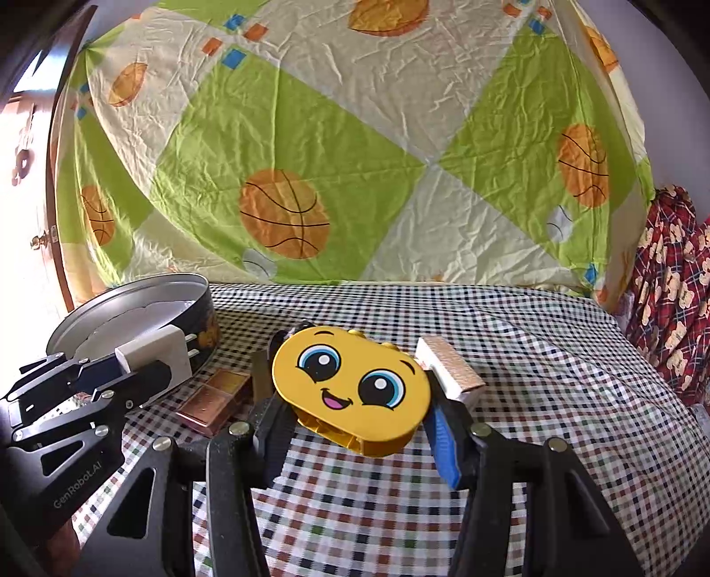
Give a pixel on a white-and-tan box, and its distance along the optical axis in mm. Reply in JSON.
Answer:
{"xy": [448, 369], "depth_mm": 206}

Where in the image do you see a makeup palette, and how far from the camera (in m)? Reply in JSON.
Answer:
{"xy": [215, 400], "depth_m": 0.203}

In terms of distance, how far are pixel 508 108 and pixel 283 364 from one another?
49.0cm

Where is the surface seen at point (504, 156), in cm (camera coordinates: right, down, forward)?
(23.8, -24.3, 34.9)

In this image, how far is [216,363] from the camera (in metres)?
0.277

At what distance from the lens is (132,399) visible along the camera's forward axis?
0.099 meters

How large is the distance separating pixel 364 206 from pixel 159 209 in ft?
1.388

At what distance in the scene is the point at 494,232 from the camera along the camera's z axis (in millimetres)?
408

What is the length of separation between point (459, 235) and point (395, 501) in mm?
397

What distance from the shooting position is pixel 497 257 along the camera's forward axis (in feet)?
1.389

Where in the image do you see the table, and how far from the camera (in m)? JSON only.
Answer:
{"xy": [555, 355], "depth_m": 0.270}

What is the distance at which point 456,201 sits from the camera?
1.295ft

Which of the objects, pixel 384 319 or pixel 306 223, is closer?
pixel 384 319

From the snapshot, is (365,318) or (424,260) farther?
(424,260)

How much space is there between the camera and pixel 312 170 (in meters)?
0.386

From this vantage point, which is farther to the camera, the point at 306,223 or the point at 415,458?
the point at 306,223

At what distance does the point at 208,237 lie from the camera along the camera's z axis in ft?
1.497

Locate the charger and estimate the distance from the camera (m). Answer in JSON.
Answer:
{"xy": [153, 355], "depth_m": 0.126}

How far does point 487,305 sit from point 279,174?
15.39 inches

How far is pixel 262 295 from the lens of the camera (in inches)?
17.42

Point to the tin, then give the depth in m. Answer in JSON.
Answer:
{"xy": [133, 306], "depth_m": 0.361}

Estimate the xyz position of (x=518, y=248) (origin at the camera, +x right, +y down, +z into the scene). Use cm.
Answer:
(27.9, -9.9, 41.0)
